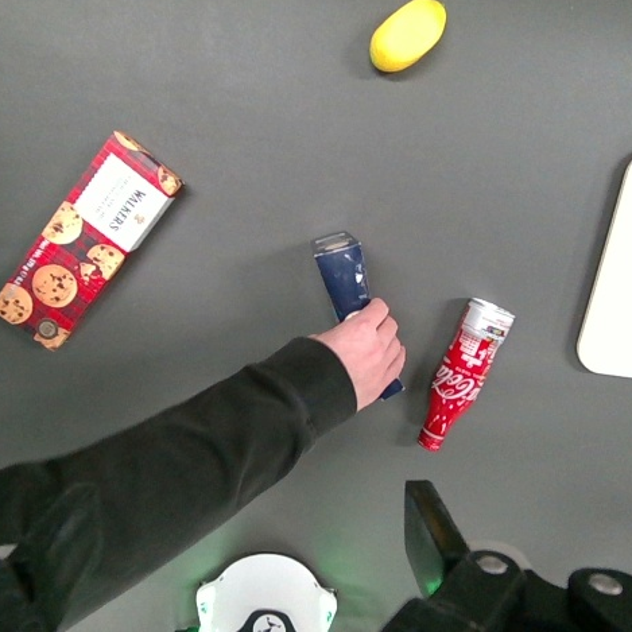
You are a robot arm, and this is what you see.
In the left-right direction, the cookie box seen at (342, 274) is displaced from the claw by 7.2 centimetres right.
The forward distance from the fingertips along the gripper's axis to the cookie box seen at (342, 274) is 38.0 centimetres.
